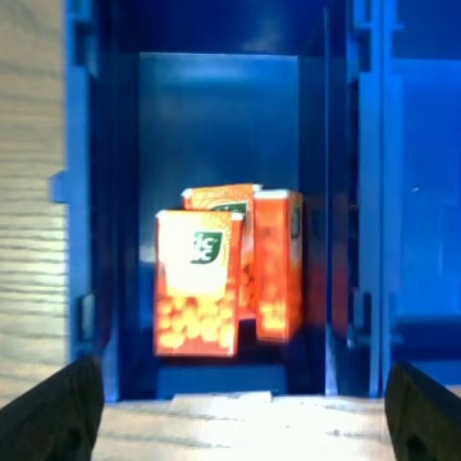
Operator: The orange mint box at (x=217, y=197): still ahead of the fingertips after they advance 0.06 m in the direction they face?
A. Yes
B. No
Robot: A. Yes
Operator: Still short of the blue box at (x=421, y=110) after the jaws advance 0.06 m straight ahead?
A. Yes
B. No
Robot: A. Yes
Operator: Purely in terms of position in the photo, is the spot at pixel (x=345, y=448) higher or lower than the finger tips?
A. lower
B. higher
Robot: A. lower
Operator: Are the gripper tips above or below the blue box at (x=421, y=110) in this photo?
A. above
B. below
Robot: B. below
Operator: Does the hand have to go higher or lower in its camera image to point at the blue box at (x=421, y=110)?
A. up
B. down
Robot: A. up
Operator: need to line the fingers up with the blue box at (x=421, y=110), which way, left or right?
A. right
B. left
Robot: A. right
